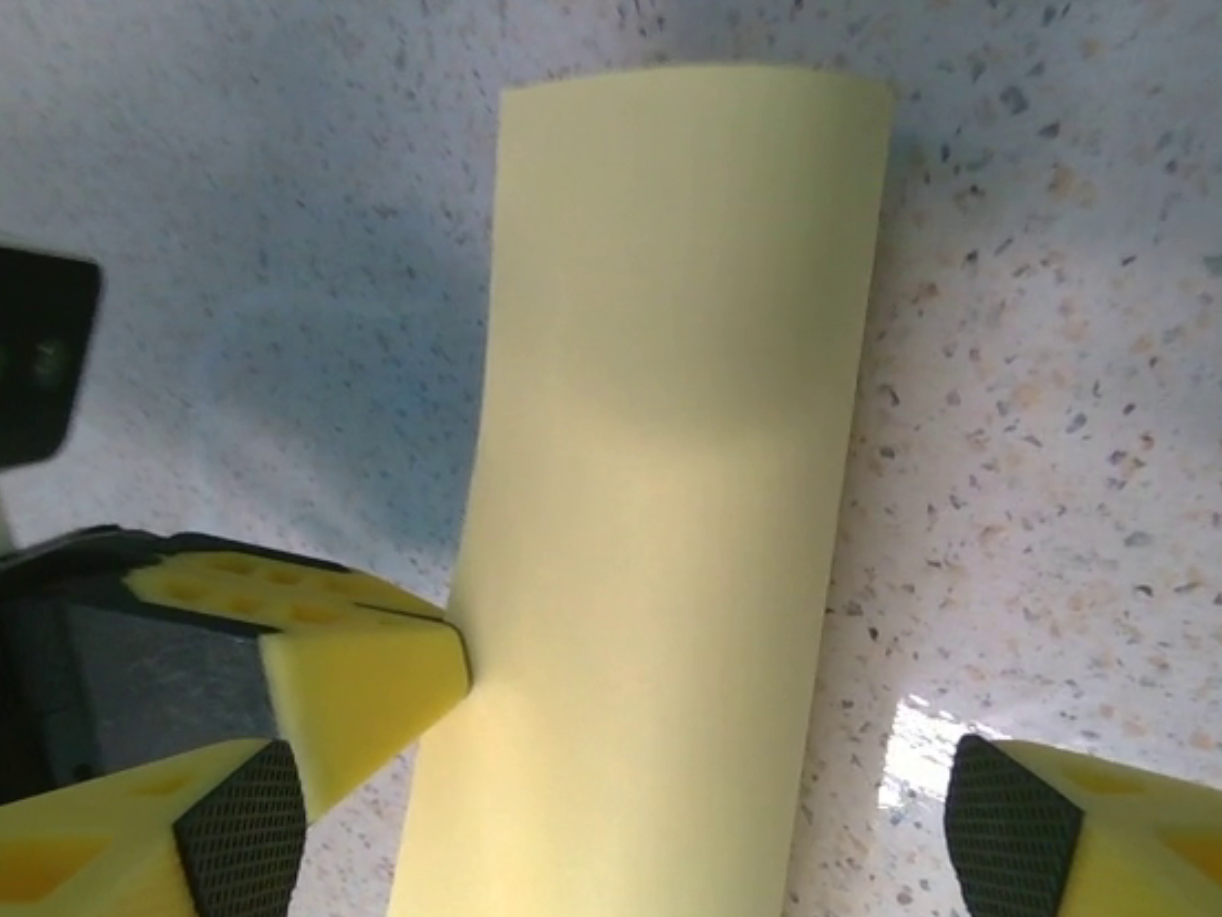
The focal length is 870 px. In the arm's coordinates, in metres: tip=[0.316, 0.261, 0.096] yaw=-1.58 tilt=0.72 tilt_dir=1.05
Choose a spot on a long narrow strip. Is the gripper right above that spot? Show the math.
Long narrow strip: at (665, 475)
Spot straight below the gripper: (907, 592)
Error right in the image ≈ -0.029 m
Error up in the image ≈ 0.024 m
Image right, in the arm's axes = (cos(yaw), sin(yaw)) = (cos(-1.58), sin(-1.58)) = (-0.009, -1.000)
Image up, in the arm's axes = (-sin(yaw), cos(yaw)) = (1.000, -0.009)
Move = error right × image right + error up × image up = -0.029 × (-0.009, -1.000) + 0.024 × (1.000, -0.009) = (0.024, 0.029) m
Goal = tip + move = (0.316, 0.261) + (0.024, 0.029) = (0.340, 0.290) m
Distance to move = √(0.024² + 0.029²) = 0.038 m
Lined up (within 0.02 m)? 0.038 ≥ 0.02, so no
